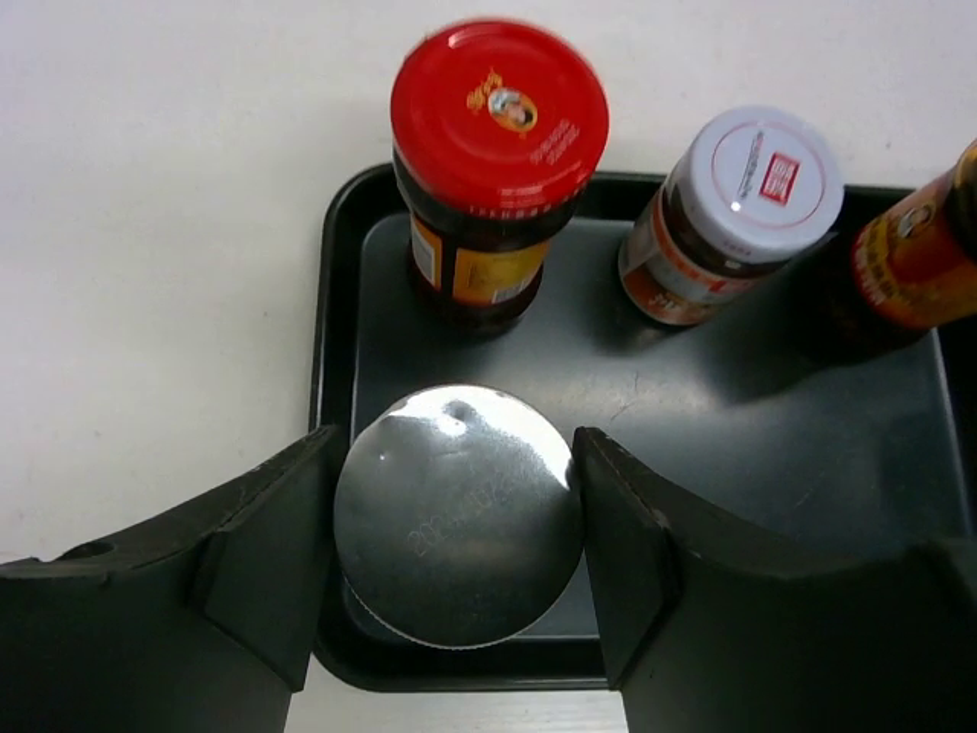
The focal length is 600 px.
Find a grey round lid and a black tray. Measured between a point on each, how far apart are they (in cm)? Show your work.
Grey round lid: pixel (460, 519), depth ≈ 12.7 cm
Black tray: pixel (843, 458), depth ≈ 30.0 cm
Difference in the image plane ≈ 19.0 cm
Depth difference = 30.0 - 12.7 = 17.3 cm
Straight-line distance = √(difference in the image plane² + depth difference²) = √(19.0² + 17.3²) = 25.7 cm
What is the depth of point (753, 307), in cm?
31.5
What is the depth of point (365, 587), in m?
0.127
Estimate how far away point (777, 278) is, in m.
0.320
